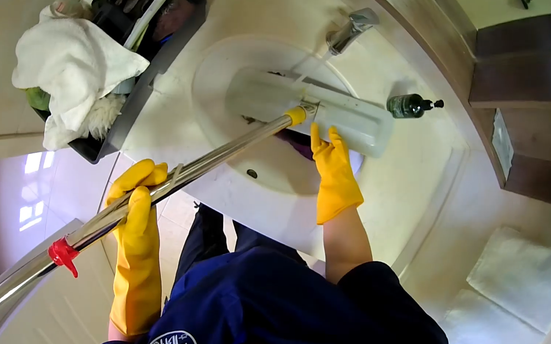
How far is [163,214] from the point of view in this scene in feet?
3.94

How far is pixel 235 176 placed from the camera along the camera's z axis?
0.50 metres

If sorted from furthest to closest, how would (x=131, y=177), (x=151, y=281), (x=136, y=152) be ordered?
(x=136, y=152)
(x=151, y=281)
(x=131, y=177)

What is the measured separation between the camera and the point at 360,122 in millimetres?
515

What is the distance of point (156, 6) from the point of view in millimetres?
288

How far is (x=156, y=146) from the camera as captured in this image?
44.9 cm

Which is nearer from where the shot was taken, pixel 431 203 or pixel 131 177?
pixel 131 177

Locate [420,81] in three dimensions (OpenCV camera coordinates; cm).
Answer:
(40.6, -24.5, 49.6)

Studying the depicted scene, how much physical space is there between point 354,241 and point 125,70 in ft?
1.68

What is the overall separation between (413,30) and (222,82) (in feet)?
1.52

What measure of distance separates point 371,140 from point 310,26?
329 millimetres

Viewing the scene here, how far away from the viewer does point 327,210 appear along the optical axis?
1.460 ft

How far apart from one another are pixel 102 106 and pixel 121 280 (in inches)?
11.55

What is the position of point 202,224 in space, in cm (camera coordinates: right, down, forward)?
(-26.7, 19.4, 78.5)

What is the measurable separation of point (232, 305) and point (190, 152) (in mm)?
347

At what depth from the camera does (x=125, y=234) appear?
0.21 m

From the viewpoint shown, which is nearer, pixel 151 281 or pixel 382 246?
pixel 151 281

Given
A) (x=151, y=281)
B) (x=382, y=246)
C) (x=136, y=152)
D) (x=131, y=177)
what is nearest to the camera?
(x=131, y=177)

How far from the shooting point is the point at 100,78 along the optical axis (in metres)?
0.27

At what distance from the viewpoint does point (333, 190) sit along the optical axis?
0.46m

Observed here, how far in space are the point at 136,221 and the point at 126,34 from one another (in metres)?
0.37

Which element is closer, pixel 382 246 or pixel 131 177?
pixel 131 177

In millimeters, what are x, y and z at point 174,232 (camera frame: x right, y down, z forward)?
(-583, 361, 1196)
